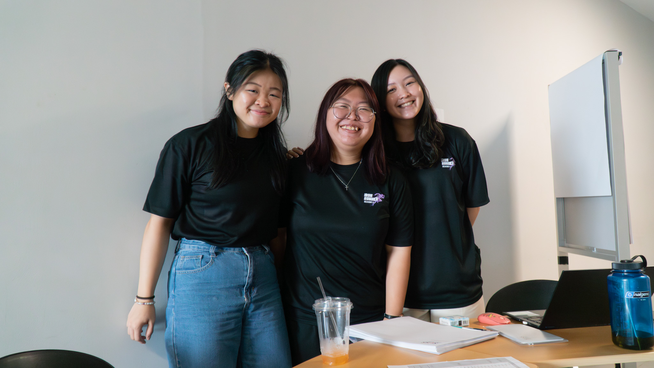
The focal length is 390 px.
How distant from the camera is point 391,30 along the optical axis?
2471 millimetres

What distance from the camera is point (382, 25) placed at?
8.02ft

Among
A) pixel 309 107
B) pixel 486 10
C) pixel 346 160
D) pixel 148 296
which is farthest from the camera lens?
pixel 486 10

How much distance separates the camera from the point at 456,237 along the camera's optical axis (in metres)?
1.86

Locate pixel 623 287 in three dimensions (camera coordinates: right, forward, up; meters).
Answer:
(0.85, 1.12, -0.30)

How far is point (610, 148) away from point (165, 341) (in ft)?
7.54

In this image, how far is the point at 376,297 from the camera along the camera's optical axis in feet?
5.49

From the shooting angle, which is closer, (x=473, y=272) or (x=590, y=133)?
(x=473, y=272)

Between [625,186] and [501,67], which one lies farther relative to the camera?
[501,67]

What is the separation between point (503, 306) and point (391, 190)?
932mm

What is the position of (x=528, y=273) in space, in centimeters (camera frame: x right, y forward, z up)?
(145, 279, -64)

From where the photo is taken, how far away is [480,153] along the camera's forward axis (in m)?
2.71

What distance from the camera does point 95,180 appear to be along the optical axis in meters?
1.61

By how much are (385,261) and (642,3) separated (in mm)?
3324

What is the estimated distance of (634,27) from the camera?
3328 mm

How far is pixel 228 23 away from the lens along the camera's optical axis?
1.96m

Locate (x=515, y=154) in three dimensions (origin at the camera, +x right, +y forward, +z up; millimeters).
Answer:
(1359, 2803, 210)

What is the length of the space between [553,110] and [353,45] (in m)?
1.44

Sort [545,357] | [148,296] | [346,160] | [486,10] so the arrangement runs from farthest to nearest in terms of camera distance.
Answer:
[486,10] > [346,160] > [148,296] > [545,357]

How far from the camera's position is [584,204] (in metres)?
2.30

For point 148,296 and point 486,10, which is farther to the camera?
point 486,10

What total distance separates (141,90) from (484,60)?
2239 mm

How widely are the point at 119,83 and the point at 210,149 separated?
55cm
